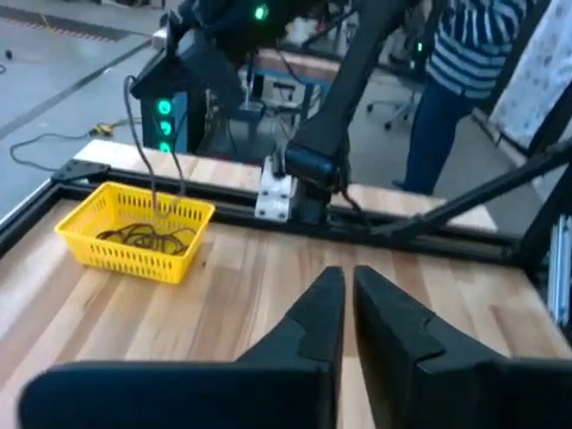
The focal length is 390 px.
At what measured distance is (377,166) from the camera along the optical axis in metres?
2.728

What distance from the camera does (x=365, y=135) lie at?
313.3 centimetres

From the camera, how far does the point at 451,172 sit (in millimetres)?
2799

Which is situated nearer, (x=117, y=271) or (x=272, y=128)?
(x=117, y=271)

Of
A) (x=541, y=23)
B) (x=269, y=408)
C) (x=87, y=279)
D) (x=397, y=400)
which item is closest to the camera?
(x=269, y=408)

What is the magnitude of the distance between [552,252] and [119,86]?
3.445 m

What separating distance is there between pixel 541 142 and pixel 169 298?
3.405 metres

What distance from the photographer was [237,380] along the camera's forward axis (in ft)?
0.115

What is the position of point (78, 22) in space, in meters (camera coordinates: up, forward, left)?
(2.186, 4.559, 2.350)

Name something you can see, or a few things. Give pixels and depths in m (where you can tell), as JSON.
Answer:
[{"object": "table", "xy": [254, 280], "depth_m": 0.505}, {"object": "yellow basket", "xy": [123, 243]}]

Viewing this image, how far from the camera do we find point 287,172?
0.547 m

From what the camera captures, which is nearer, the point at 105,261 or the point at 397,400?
the point at 397,400

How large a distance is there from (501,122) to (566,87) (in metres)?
0.733

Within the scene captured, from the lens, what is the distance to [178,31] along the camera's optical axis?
1.062ft

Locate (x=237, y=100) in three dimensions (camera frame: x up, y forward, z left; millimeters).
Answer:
(84, 290, 35)

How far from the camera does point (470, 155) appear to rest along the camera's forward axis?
3.126m

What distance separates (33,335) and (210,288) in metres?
0.181

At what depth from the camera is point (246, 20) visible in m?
0.314
